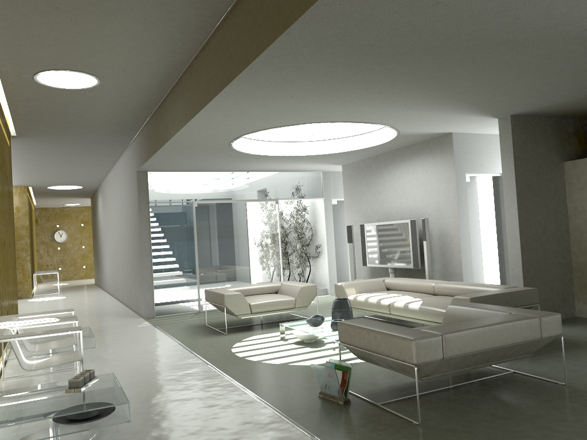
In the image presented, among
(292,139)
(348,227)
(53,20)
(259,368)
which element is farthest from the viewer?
(348,227)

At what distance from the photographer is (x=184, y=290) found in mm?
9621

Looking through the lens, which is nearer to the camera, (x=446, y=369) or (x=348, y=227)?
(x=446, y=369)

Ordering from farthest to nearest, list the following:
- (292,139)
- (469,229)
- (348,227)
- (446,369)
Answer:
(348,227), (292,139), (469,229), (446,369)

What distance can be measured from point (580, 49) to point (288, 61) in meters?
2.41

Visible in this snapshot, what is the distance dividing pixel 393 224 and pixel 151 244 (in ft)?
14.4

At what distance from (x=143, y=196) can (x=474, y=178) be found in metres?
5.79

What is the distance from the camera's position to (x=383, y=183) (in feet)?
29.7

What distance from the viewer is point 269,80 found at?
4.49m

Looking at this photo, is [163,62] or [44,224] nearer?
[163,62]

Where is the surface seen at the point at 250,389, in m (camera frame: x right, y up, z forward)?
(-0.37, -1.48, 4.45)

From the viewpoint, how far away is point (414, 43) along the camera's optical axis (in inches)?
150

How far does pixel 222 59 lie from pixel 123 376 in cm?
328

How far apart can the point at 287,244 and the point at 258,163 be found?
10.1ft

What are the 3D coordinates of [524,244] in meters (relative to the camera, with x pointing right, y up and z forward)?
(2.95, -0.32, 6.51)

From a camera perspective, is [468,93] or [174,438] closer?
[174,438]

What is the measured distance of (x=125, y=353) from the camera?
6.27m

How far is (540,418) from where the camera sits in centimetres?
338

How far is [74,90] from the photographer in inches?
250

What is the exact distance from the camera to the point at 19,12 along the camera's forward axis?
4206 mm

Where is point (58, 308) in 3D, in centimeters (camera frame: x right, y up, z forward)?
(-542, -205, 1174)

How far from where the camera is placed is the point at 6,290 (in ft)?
21.4

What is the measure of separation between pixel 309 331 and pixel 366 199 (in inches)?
165
